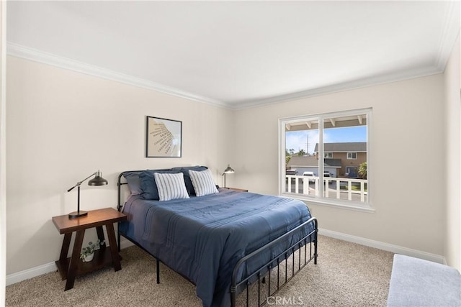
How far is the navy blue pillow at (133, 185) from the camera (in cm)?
299.6
